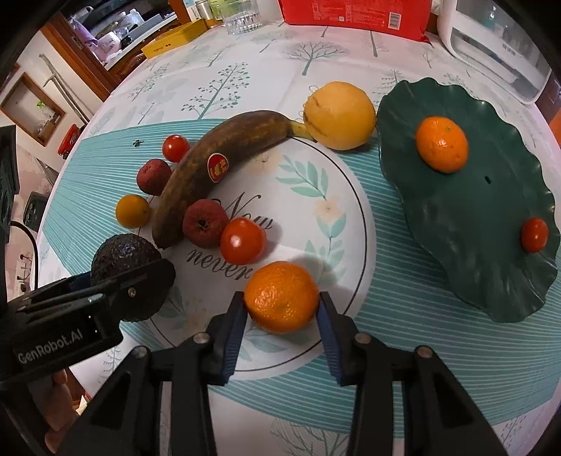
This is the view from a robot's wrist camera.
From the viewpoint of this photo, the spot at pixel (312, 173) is 0.15 metres away.
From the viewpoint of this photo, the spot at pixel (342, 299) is 0.13 metres away.
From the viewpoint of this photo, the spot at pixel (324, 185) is 0.15 metres away.
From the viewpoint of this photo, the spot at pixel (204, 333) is 0.08 metres away.
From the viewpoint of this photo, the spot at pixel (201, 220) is 0.13 metres away.
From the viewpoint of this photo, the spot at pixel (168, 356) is 0.07 metres away.
